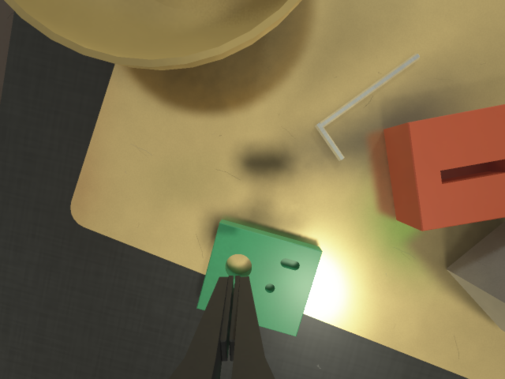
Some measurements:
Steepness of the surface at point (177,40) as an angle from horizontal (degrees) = 37
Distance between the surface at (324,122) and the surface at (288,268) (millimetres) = 91
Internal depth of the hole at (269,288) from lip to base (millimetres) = 4
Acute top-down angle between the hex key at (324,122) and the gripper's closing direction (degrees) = 35
